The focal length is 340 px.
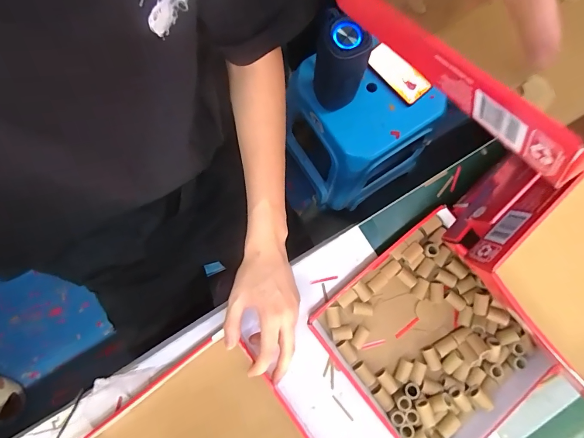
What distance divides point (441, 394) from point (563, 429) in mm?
208

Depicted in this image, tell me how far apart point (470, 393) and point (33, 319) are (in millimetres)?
1415

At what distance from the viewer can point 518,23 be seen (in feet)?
0.620

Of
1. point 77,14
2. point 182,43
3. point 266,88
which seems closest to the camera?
point 77,14

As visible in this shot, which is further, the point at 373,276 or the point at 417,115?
the point at 417,115

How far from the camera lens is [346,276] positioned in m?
0.474

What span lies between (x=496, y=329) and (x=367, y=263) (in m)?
0.188

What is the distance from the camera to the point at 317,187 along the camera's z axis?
3.588 ft

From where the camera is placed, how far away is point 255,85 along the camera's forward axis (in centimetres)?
41.2

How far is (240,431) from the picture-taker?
47.2 centimetres

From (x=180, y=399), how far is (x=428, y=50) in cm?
49.7

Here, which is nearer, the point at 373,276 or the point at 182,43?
the point at 182,43

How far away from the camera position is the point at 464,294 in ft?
1.487

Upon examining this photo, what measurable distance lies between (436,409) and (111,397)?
411 mm

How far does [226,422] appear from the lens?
47.5cm

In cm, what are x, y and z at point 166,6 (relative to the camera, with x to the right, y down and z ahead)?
(-10.6, -18.1, 28.5)

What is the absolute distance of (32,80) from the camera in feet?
0.779

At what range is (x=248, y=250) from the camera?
442 mm

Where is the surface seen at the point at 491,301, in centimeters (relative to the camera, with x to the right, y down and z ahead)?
(25.6, 10.4, 43.3)

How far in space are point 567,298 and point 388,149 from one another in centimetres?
44.5

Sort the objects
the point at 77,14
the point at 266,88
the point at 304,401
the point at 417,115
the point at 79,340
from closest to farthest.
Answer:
1. the point at 77,14
2. the point at 266,88
3. the point at 304,401
4. the point at 417,115
5. the point at 79,340

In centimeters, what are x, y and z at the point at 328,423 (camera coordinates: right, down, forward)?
(4.9, 26.0, 45.7)

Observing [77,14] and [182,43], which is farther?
[182,43]
